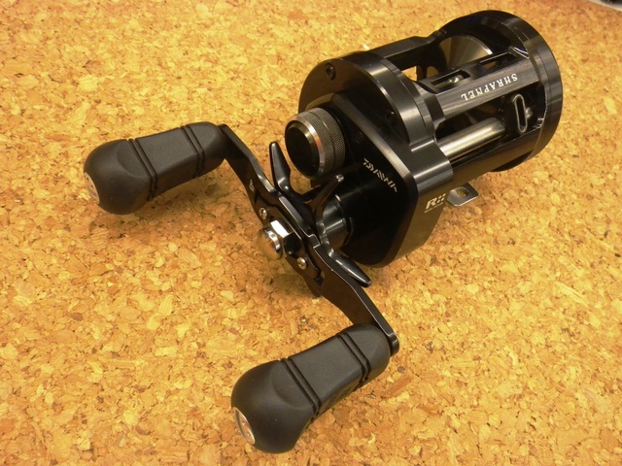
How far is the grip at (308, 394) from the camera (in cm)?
16.3
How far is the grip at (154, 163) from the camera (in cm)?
19.6
